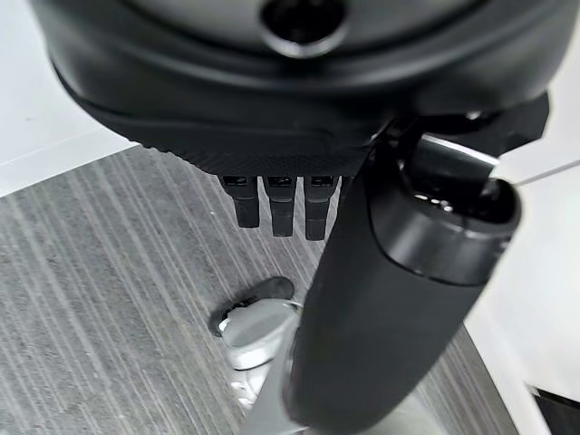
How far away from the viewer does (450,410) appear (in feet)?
2.03

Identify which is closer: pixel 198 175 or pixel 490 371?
pixel 198 175

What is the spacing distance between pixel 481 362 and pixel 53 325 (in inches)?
34.51

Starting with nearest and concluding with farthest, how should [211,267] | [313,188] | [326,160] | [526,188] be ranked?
[326,160] < [313,188] < [526,188] < [211,267]

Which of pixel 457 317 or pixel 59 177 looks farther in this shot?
pixel 59 177

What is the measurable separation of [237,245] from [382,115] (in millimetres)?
509

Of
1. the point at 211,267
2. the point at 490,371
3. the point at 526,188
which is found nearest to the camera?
the point at 526,188

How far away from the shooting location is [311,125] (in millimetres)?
60

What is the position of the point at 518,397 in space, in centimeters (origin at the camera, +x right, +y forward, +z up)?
(48.4, 61.7, -37.8)

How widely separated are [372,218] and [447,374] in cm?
72.2

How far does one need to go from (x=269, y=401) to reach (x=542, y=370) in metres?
0.64

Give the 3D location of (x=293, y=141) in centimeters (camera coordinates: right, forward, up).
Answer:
(-0.2, 6.6, 2.1)

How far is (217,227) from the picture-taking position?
1.759 feet

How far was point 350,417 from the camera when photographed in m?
0.10

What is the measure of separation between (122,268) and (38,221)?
156mm

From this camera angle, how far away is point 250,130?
0.06 m

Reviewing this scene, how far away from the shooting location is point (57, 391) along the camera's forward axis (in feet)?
1.50

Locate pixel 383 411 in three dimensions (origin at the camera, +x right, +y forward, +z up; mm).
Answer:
(26, 91, -60)

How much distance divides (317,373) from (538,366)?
66.6 centimetres

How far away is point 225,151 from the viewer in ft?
0.23

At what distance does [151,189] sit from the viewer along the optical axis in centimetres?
51.6

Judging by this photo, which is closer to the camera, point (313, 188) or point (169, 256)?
point (313, 188)

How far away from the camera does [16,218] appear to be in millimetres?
458
